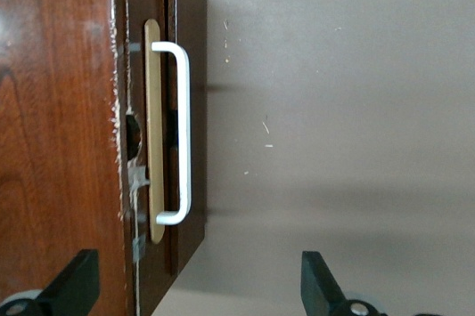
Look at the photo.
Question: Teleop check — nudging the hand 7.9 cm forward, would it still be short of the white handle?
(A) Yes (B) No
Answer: (A) Yes

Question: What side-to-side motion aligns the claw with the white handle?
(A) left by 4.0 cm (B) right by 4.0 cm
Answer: (A) left by 4.0 cm

